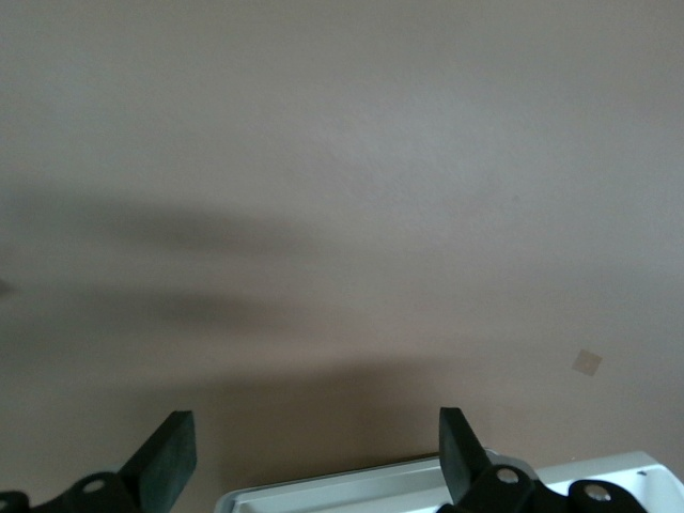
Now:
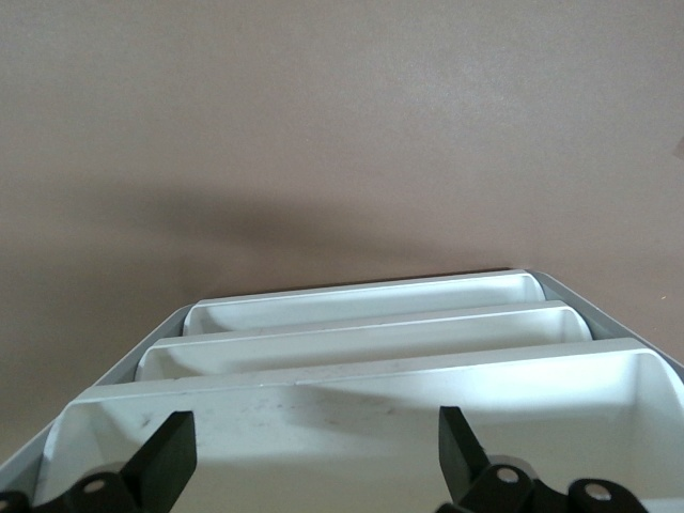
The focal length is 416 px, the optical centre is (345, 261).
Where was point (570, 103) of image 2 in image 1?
[506, 343]
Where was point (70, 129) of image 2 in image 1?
[138, 370]
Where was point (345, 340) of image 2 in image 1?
out of view
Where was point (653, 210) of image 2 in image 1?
[560, 406]
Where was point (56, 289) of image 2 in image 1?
hidden
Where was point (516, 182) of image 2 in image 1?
[472, 394]
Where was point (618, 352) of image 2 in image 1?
out of view
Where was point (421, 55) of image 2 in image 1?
[409, 316]
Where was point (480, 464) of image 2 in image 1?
on the gripper
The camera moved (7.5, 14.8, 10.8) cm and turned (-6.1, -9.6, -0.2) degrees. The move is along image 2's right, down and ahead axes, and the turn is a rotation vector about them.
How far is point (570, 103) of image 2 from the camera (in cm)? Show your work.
In image 1: (506, 343)
Lens distortion: small
With the camera's turn undone = (506, 343) rotated by (6.1, 9.6, 0.2) degrees = (589, 303)
Parallax in y = 303 − 103 = 200 px
Pixels from centre = 303 − 261 = 42 px
Depth = (focal length × move down − pixels from centre × move ahead) / parallax = (416 × 14.8 − 42 × 10.8) / 200 = (6156.8 − 453.6) / 200 = 5703.2 / 200 = 28.5 cm
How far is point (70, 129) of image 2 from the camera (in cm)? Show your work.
In image 1: (138, 370)
Lens distortion: small
With the camera's turn undone = (138, 370) rotated by (6.1, 9.6, 0.2) degrees = (222, 318)
Parallax in y = 318 − 129 = 189 px
Pixels from centre = 318 − 261 = 57 px
Depth = (focal length × move down − pixels from centre × move ahead) / parallax = (416 × 14.8 − 57 × 10.8) / 189 = (6156.8 − 615.6) / 189 = 5541.2 / 189 = 29.3 cm
